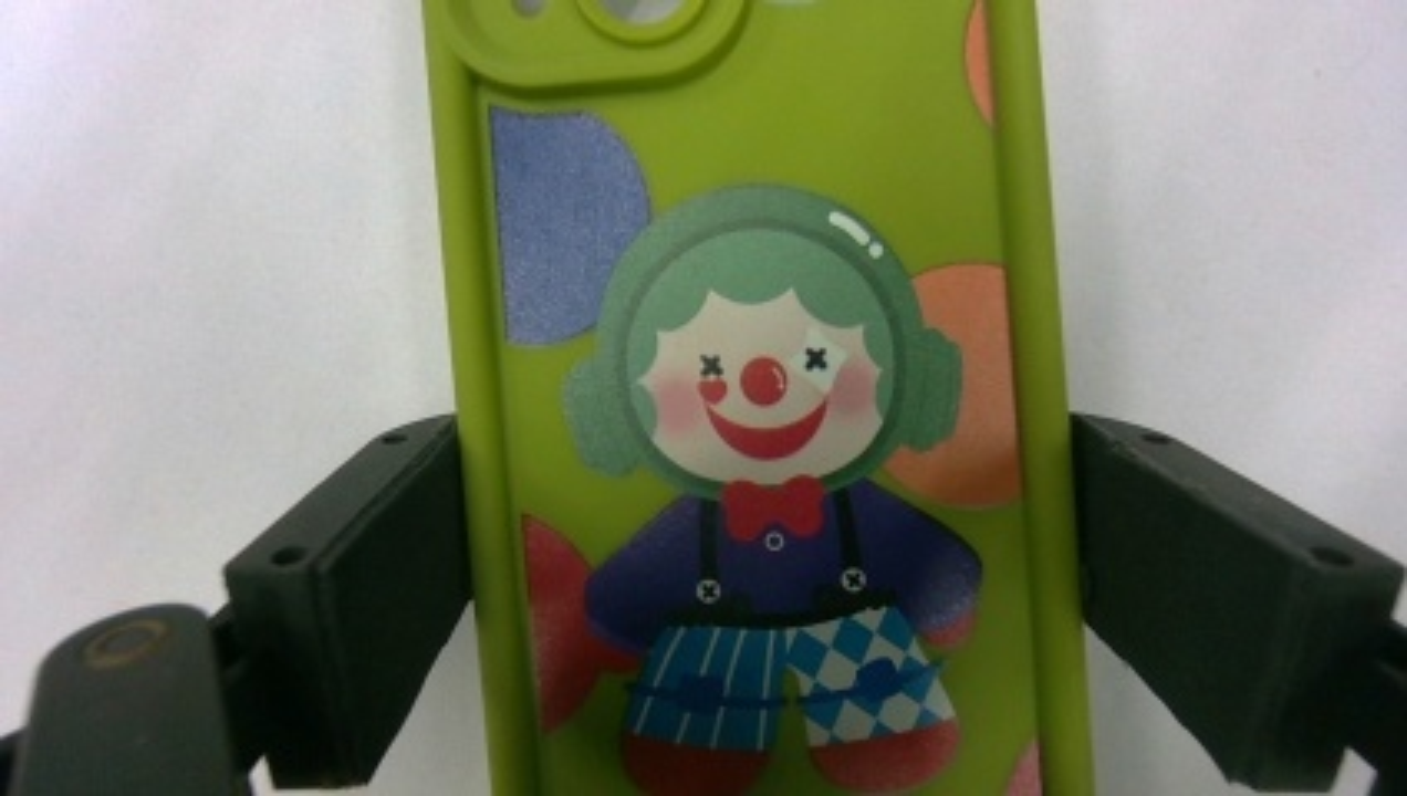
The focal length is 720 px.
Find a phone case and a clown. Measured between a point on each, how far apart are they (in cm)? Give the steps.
Phone case: pixel (748, 253), depth ≈ 8.2 cm
Clown: pixel (788, 588), depth ≈ 8.4 cm
Difference in the image plane ≈ 3.9 cm
Depth difference = 8.4 − 8.2 = 0.2 cm
Straight-line distance = √(difference in the image plane² + depth difference²) = √(3.9² + 0.2²) = 3.9 cm
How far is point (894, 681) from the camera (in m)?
0.09
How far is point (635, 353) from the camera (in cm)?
8.3
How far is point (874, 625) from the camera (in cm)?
8.4
